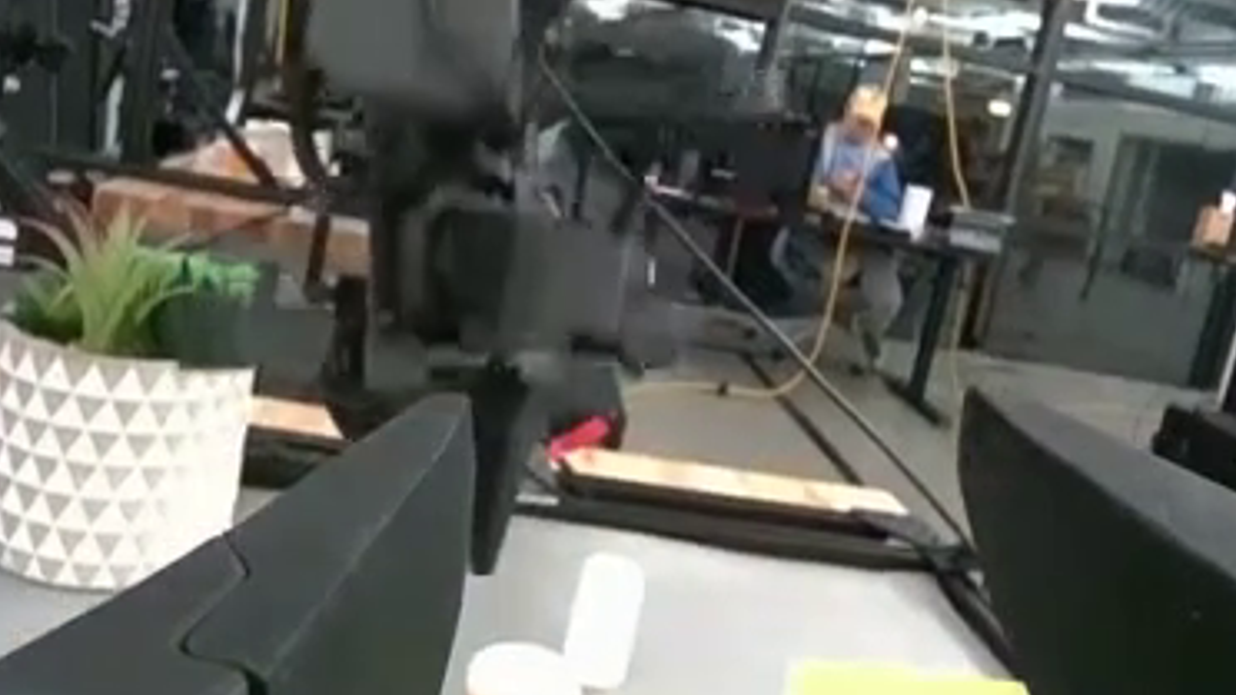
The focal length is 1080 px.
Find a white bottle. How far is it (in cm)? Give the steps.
Position in the image: (613, 580)
Edges: (591, 686), (617, 555)
Span in the image = √((617 - 591)² + (686 - 555)²) = 134 px
True span ≈ 6.6 cm
Depth = focal length · true span / span in the image = 1080 · 6.6 / 134 = 53.2 cm
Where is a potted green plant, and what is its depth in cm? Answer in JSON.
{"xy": [117, 350], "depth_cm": 54.2}
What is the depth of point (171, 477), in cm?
54.5
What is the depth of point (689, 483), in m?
0.81
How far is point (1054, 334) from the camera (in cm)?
532.0
